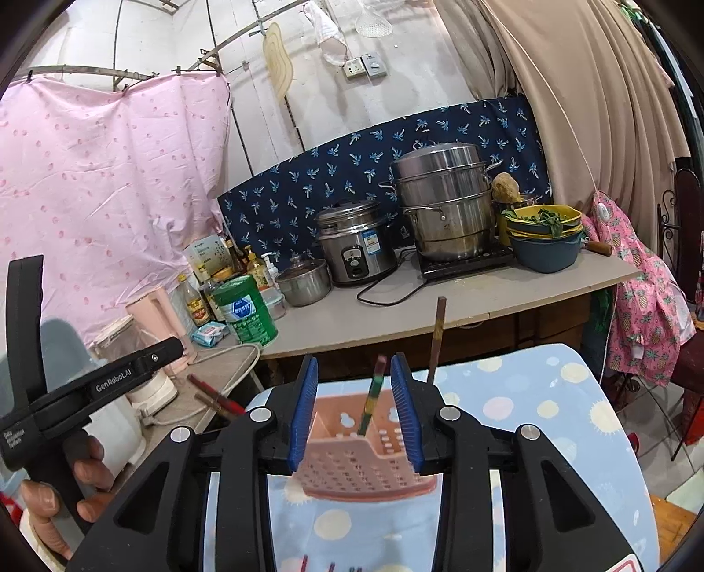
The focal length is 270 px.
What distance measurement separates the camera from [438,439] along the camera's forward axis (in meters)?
0.07

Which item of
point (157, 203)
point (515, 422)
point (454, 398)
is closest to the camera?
point (515, 422)

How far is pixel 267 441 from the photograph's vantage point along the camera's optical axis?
0.226ft

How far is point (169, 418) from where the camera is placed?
449 mm

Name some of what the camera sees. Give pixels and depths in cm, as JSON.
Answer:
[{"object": "basket", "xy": [357, 462], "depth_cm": 24.2}, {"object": "green chopstick", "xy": [372, 394], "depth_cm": 20.1}]

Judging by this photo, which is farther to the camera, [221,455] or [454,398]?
[454,398]

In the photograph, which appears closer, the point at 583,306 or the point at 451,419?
the point at 451,419

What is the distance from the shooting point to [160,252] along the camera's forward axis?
0.81m

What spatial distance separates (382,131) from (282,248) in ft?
2.25

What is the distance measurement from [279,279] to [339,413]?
2.190 ft

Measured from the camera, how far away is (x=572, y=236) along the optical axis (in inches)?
20.02

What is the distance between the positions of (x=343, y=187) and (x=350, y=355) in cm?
66.4

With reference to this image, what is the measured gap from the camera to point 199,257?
100.9 cm

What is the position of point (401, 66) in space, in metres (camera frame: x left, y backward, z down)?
(-0.210, -0.864, -1.005)

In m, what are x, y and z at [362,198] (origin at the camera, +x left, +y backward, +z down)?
(-0.036, -1.045, -0.391)

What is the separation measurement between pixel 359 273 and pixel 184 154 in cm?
88.3

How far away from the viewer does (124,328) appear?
0.47 meters

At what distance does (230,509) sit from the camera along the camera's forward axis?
0.04 m
